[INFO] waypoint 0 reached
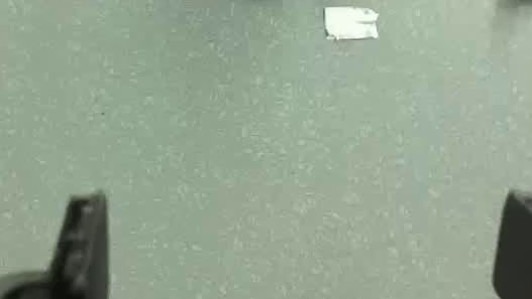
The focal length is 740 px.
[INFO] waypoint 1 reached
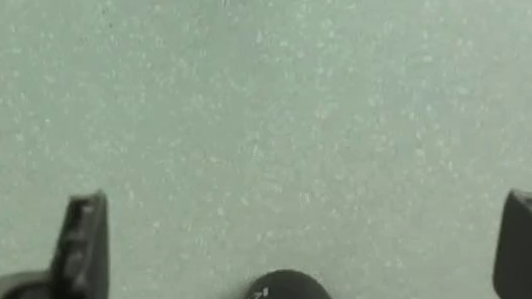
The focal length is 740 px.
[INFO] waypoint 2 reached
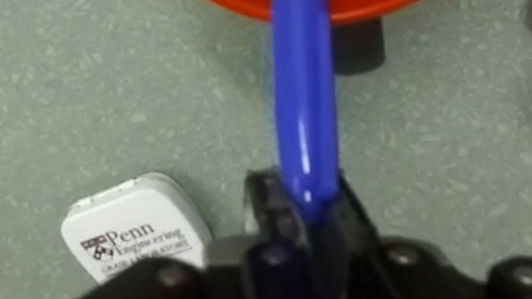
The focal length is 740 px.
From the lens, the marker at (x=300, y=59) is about 0.165 m away.
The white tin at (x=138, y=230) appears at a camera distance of 0.319 m.
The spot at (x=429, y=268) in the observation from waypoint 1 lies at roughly 0.628 m from the camera.
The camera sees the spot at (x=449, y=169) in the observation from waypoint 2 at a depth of 0.305 m.
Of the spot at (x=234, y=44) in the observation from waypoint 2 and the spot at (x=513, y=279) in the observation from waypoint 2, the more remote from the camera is the spot at (x=234, y=44) in the observation from waypoint 2.
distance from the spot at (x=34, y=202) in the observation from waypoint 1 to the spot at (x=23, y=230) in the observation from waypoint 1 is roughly 0.028 m
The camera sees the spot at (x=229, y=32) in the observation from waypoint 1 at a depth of 0.588 m.
